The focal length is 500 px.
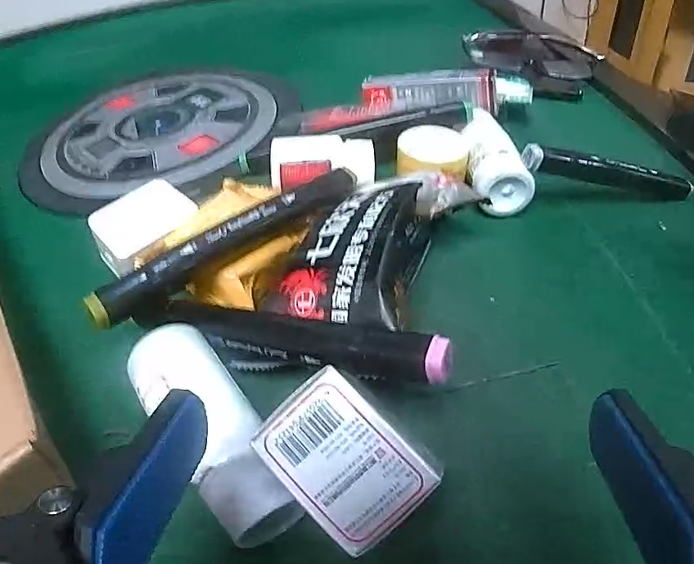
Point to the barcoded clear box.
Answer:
(347, 461)

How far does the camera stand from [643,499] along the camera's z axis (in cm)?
7.5

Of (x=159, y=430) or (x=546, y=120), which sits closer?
(x=159, y=430)

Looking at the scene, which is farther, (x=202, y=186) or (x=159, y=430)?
(x=202, y=186)

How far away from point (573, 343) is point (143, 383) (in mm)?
176

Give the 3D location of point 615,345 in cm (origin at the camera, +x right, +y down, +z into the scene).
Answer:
(12.1, 3.0, 20.5)

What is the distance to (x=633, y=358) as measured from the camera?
19.9cm

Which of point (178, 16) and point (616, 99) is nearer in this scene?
point (616, 99)

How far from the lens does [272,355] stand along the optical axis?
0.565 ft

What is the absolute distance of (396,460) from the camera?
129 millimetres

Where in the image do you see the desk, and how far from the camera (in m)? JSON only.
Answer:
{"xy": [597, 293], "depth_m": 0.228}

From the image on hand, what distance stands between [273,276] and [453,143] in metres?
0.124

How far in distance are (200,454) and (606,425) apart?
9.2 cm

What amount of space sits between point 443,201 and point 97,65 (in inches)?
17.43

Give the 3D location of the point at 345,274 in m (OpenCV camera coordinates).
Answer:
(0.000, -0.003, 0.178)

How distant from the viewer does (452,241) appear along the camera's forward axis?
25.8 cm

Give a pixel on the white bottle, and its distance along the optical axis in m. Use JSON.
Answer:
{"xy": [217, 374], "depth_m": 0.159}

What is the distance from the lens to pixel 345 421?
5.20 inches

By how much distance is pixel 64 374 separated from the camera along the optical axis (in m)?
0.197

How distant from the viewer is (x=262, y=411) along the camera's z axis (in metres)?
0.188
